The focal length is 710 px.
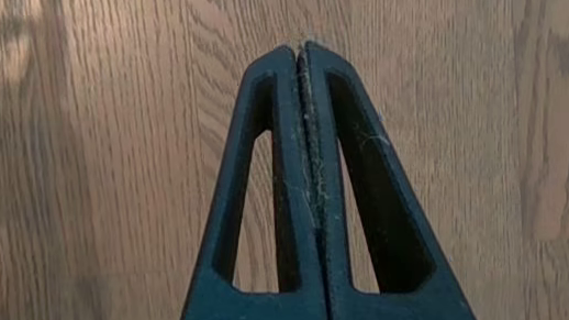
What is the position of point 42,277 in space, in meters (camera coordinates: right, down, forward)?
(-0.200, 0.096, 0.578)

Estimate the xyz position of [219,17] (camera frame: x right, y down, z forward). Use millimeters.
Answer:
(-52, -111, 541)

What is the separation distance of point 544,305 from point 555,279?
0.88 inches

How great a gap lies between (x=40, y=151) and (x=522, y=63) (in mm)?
386

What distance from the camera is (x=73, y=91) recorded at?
0.549m

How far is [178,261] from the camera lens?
577mm

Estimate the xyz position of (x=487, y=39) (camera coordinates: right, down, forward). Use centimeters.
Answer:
(15.5, -9.3, 54.8)

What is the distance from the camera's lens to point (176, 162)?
1.845 feet

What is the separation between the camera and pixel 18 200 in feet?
1.855

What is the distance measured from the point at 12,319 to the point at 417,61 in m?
0.391

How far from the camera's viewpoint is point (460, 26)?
54.6 cm

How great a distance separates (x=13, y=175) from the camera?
22.09 inches

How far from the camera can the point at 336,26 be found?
54.4 centimetres

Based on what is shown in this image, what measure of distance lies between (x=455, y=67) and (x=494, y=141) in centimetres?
6.6

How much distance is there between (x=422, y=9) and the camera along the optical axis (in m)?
0.542

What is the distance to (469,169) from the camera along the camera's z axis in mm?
567
